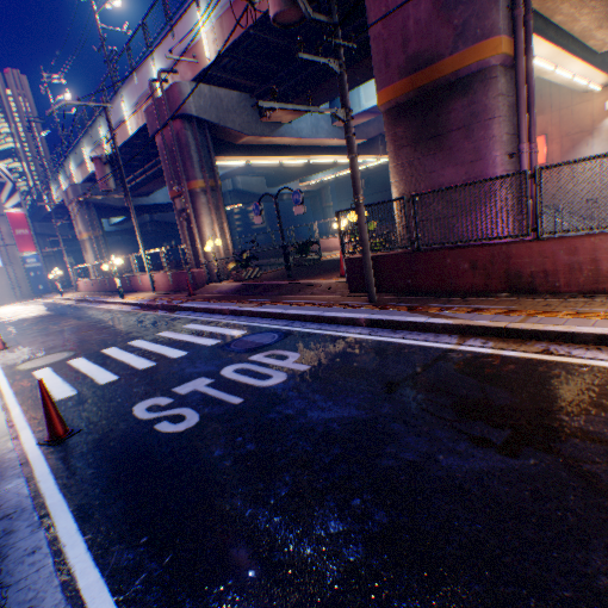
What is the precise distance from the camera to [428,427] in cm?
378

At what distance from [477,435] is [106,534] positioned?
333 cm

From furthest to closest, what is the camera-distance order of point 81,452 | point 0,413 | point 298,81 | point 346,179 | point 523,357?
point 346,179
point 298,81
point 0,413
point 523,357
point 81,452

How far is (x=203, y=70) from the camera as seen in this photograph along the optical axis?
17040 mm

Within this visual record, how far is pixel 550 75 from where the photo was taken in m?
16.0

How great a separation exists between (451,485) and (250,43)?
1814 cm

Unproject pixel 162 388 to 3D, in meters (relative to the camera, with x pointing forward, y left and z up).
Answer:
(6.37, 2.35, -1.42)

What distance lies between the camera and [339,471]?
11.0ft

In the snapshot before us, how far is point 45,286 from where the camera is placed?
44.4 metres

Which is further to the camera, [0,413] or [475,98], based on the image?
[475,98]

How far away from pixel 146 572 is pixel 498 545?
2.38 metres

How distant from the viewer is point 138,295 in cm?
2217

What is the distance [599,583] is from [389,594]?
1132 millimetres

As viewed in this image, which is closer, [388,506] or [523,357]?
[388,506]

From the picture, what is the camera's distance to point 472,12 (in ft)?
26.9

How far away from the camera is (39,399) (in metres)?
6.91

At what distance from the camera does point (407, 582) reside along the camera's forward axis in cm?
219

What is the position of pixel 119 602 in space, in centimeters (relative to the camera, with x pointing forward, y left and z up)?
(243, 119, -194)

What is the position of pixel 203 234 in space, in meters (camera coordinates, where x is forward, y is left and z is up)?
(19.32, 5.00, 3.43)

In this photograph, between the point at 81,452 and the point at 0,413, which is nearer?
the point at 81,452

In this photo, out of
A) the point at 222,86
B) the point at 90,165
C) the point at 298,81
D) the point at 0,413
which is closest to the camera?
the point at 0,413

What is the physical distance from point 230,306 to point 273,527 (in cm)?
965

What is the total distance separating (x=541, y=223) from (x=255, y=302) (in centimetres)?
799
